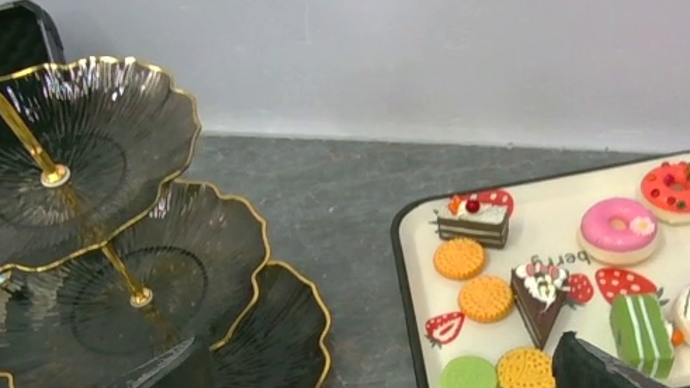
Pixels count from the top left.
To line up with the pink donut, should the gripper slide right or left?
right
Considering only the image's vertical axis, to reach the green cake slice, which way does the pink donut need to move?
down
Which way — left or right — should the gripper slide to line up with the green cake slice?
right
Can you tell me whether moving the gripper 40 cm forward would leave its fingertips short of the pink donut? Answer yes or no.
no
